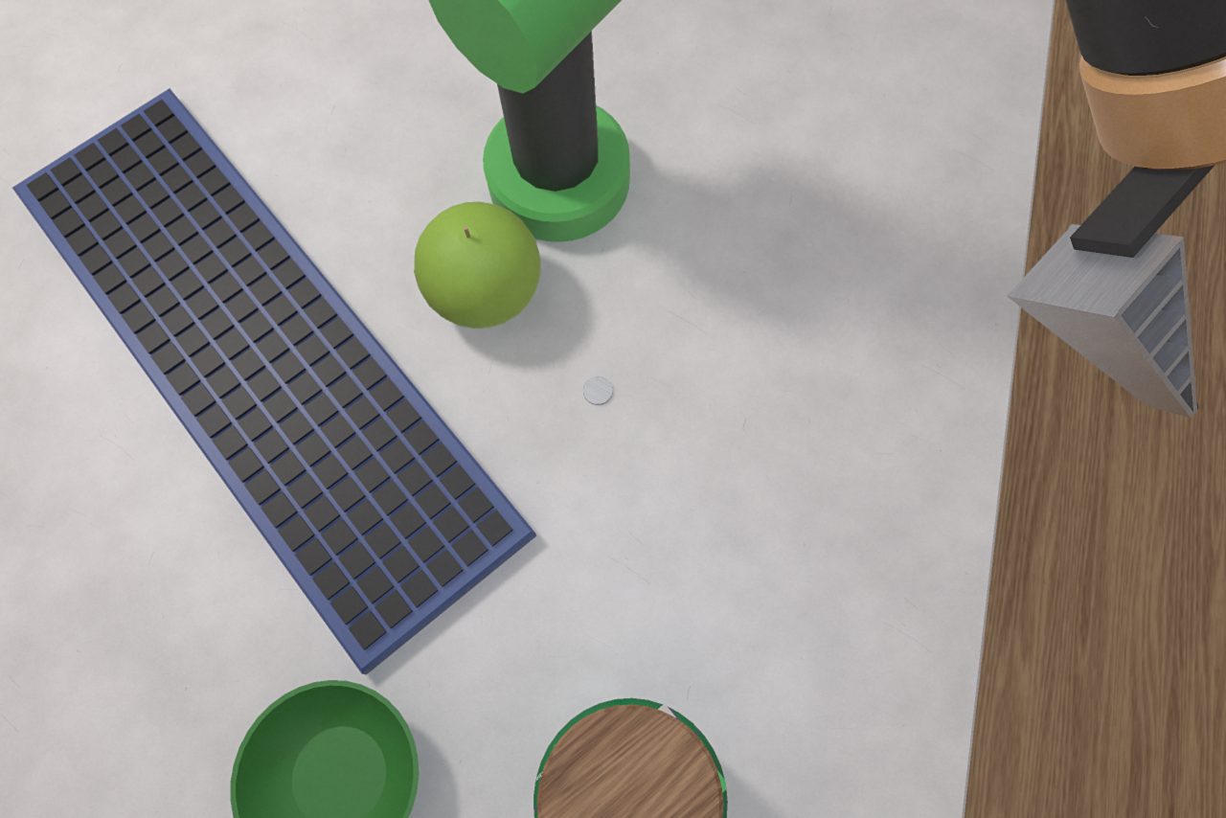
distance from camera to the bowl seen at (x=327, y=757):
54.2 cm
distance from camera to the coin seen at (x=598, y=391):
61.6 cm
distance from camera to the keyboard seen at (x=275, y=379):
60.7 cm
distance from camera to the surface at (x=410, y=608):
55.7 cm
distance from camera to the surface at (x=725, y=212):
66.1 cm
distance from camera to the surface at (x=1141, y=98):
27.5 cm
